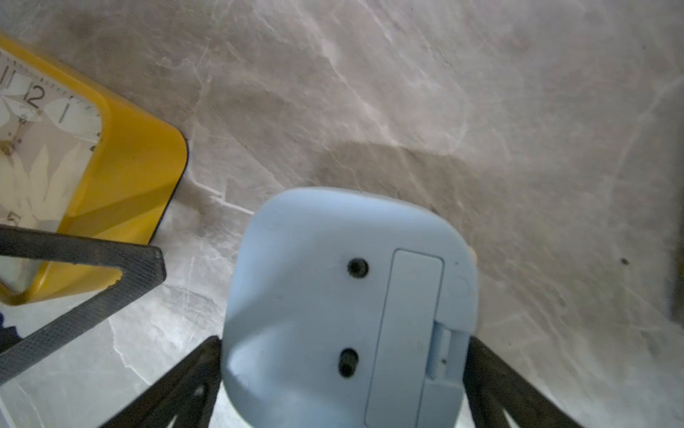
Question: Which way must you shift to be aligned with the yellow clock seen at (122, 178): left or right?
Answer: Left

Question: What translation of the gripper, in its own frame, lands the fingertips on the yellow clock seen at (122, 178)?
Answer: Left 0.104 m / up 0.051 m / forward 0.044 m

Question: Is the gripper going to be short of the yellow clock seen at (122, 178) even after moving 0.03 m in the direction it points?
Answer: Yes

